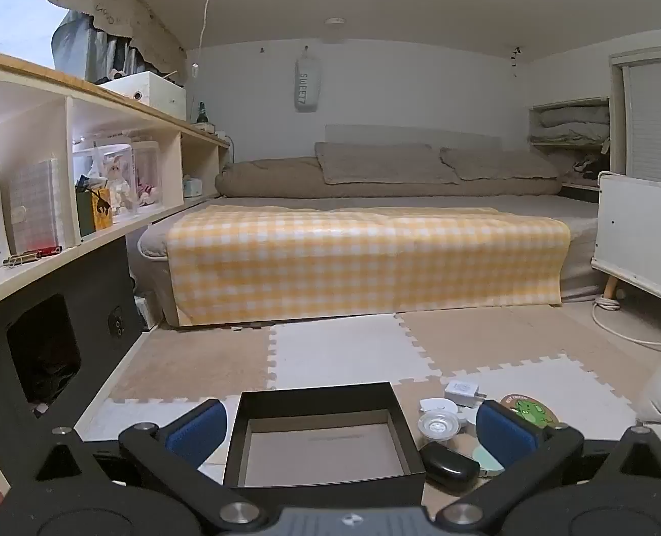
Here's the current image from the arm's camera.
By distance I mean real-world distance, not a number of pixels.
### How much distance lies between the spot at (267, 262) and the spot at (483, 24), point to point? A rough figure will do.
Around 1812 millimeters

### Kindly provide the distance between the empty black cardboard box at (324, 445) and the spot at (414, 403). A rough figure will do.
Around 162 millimeters

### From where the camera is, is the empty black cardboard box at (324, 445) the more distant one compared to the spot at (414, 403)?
No

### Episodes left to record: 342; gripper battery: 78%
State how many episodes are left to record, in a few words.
342 episodes

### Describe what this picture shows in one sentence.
A gripper's two blue-padded fingers face an open black box and a few small items on a foam-tiled floor, with a bed and white shelving in the room behind.

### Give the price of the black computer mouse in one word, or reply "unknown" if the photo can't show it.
Unknown

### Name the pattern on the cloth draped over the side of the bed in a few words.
Yellow and white checks

